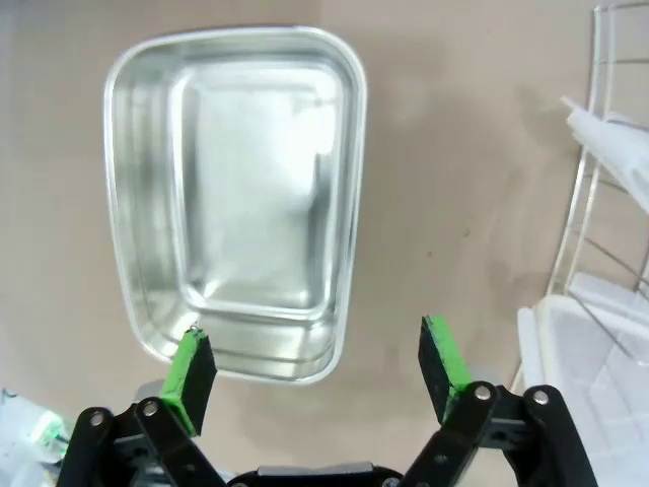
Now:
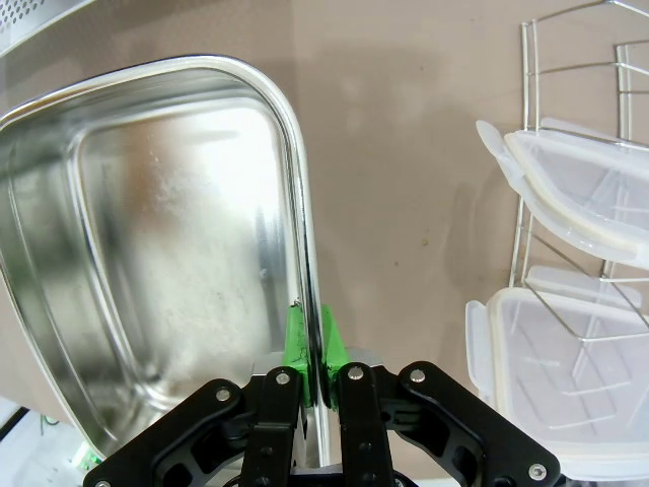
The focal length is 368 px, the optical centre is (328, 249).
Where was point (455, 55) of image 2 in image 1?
[525, 24]
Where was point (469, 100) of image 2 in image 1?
[534, 77]
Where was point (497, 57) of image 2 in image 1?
[567, 36]
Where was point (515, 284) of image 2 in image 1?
[555, 291]
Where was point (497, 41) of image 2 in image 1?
[568, 19]
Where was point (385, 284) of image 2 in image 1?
[414, 276]
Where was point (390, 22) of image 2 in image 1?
out of view
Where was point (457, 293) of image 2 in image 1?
[492, 294]
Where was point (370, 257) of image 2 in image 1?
[401, 241]
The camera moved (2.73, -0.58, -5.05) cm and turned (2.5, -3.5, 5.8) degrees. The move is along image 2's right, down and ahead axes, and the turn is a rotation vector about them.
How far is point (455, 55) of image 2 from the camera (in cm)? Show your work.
Match in image 1: (525, 24)
Lens distortion: too large to triangulate
Depth by eye ≈ 21.9 cm
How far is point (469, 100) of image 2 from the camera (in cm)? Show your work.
Match in image 1: (534, 77)
Lens distortion: too large to triangulate
Depth by eye ≈ 22.8 cm
